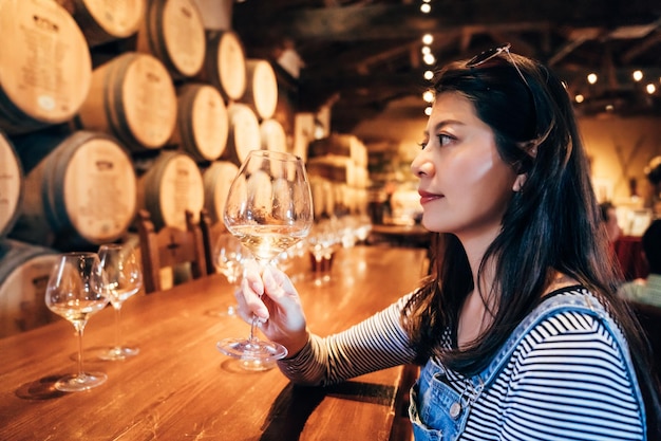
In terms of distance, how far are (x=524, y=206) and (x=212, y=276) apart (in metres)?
1.85

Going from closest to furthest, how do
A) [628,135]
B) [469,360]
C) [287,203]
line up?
[469,360] → [287,203] → [628,135]

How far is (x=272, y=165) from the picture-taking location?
934 millimetres

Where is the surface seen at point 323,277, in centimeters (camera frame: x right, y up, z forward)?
(-3, -28, 233)

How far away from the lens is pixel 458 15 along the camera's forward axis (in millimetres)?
4500

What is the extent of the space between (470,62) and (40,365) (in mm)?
1105

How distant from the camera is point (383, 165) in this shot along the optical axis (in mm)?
11469

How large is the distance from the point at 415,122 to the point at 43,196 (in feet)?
33.5

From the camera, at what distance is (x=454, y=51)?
9.17 m

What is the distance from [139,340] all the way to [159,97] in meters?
2.06

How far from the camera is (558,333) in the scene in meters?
0.65

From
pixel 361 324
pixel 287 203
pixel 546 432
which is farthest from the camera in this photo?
pixel 361 324

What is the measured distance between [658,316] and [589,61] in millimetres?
9805

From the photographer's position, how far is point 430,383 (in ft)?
2.99

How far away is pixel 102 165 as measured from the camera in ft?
8.00

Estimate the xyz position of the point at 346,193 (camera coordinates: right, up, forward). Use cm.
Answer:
(26, 43, 746)

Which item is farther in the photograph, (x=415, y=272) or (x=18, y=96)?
(x=415, y=272)

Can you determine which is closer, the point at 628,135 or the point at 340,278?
the point at 340,278

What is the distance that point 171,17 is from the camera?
314cm

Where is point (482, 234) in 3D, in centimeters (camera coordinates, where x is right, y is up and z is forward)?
(28, -3, 90)

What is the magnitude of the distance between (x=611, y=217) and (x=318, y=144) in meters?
4.32

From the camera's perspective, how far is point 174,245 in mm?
2424
